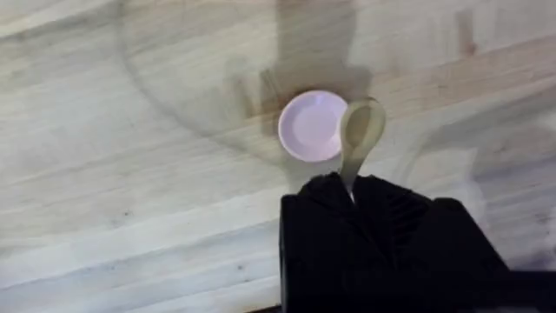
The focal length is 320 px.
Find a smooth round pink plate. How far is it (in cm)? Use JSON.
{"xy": [314, 112], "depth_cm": 33.0}
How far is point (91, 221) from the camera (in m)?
0.38
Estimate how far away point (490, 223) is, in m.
0.41
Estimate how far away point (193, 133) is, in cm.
33.8
